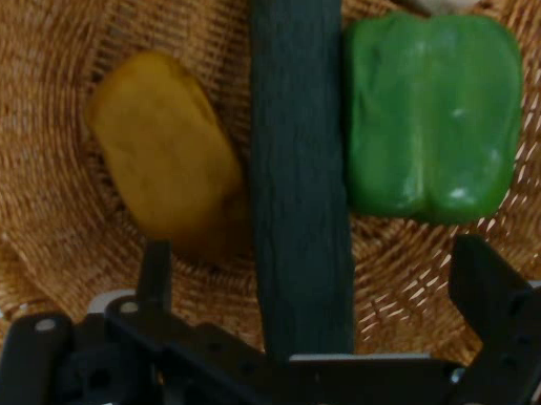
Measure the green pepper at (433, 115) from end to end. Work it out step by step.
Actual size ≈ 7.5 cm
Edge pixels: (433, 18), (433, 221)
Size in pixels = 221 - 18 = 203 px
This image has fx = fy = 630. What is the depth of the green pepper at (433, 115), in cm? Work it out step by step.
Distance = focal length · actual size / size in pixels = 630 · 7.5 / 203 = 23.3 cm
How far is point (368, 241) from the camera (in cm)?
29.0
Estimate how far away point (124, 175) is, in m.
0.25
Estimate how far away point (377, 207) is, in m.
0.24
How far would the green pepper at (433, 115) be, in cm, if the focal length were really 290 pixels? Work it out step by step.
Distance = focal length · actual size / size in pixels = 290 · 7.5 / 203 = 10.7 cm
